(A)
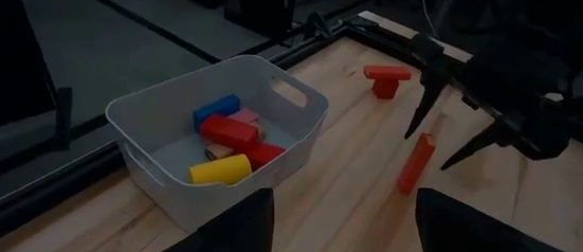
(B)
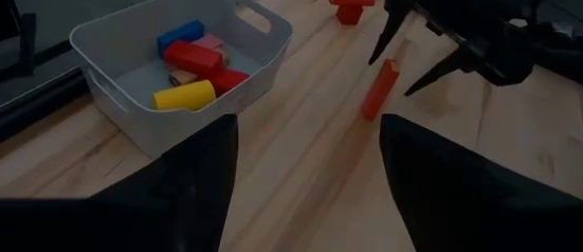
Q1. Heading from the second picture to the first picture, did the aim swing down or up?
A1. up

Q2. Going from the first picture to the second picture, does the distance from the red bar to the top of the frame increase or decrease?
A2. decrease

